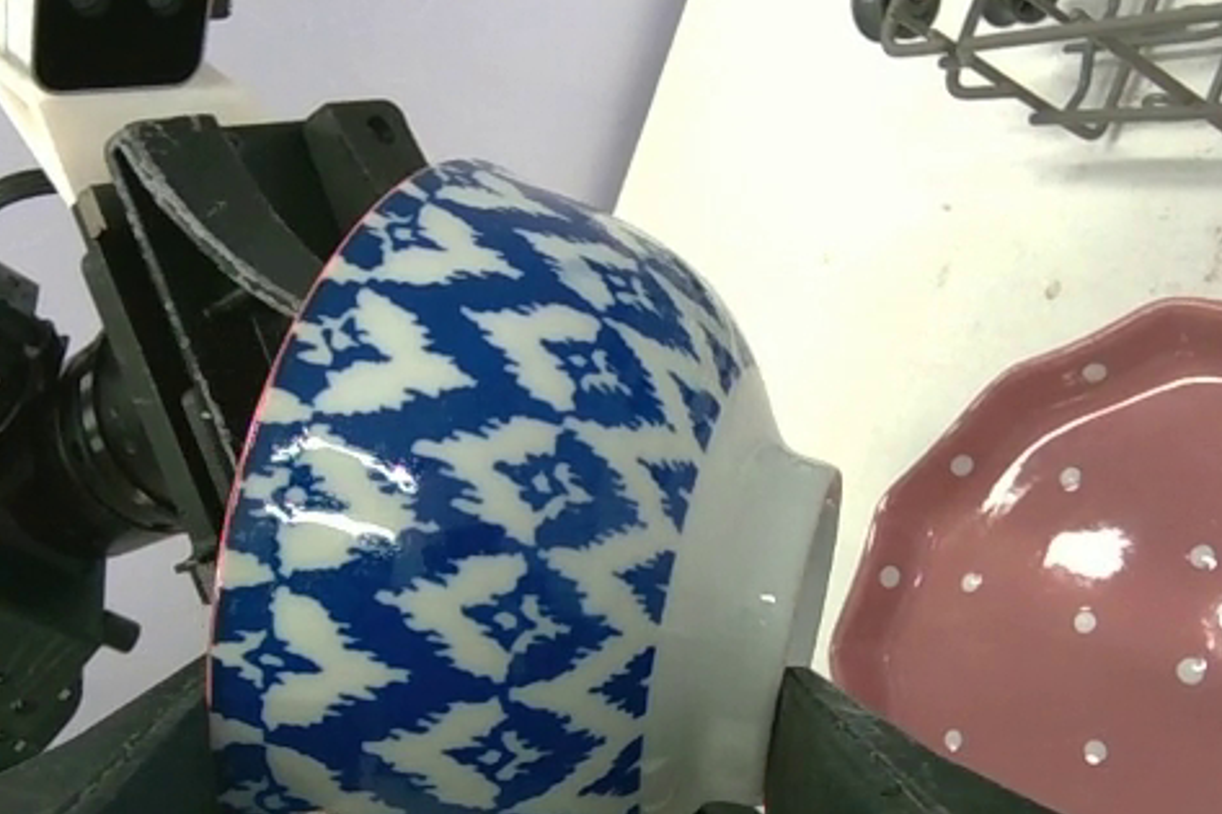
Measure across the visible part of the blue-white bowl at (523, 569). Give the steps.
Physical size ~ 6.6 cm
Edges: (237, 497), (776, 677)
Size in pixels = sqrt((776 - 237)**2 + (677 - 497)**2) = 568 px
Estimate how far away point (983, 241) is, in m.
0.452
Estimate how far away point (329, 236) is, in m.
0.249
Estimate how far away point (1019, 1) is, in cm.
41.9
